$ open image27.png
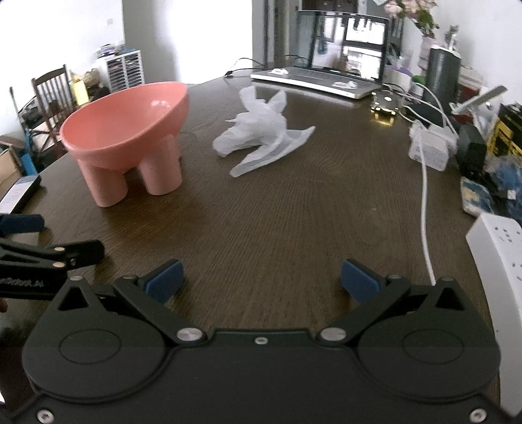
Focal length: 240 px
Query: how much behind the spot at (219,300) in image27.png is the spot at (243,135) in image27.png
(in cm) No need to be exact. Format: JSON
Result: {"value_cm": 13}
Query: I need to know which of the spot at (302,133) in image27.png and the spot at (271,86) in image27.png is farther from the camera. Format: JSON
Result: {"value": "spot at (271,86) in image27.png"}
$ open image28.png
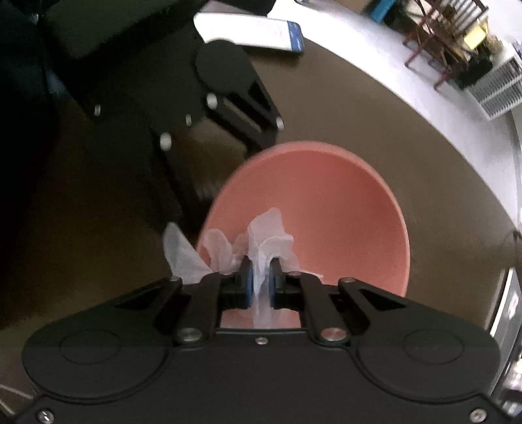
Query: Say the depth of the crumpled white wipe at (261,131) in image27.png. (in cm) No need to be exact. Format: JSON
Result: {"value_cm": 25}
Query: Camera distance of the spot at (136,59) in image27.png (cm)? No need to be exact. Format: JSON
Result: {"value_cm": 230}
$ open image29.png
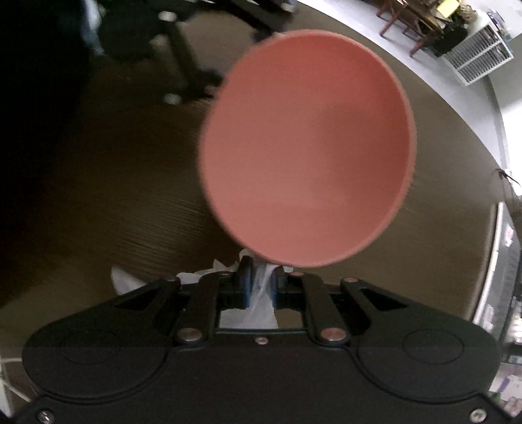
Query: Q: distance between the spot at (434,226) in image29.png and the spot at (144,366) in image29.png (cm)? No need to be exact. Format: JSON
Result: {"value_cm": 32}
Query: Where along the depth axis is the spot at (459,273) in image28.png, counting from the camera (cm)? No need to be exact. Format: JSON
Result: {"value_cm": 26}
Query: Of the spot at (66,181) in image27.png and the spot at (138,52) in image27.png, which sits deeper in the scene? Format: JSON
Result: {"value": "spot at (138,52) in image27.png"}
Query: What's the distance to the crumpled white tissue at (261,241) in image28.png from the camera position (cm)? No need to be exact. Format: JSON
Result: {"value_cm": 13}
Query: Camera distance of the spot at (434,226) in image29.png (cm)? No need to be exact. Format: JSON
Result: {"value_cm": 25}
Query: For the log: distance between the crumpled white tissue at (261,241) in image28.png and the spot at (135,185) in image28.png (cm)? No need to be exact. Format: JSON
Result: {"value_cm": 13}
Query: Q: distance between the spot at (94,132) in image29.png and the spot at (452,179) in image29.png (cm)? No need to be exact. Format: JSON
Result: {"value_cm": 44}
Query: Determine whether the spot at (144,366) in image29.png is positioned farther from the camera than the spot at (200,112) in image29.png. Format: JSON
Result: {"value": false}
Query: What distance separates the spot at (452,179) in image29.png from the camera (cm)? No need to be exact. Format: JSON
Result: {"value_cm": 28}
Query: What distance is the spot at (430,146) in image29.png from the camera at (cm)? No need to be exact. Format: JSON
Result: {"value_cm": 28}
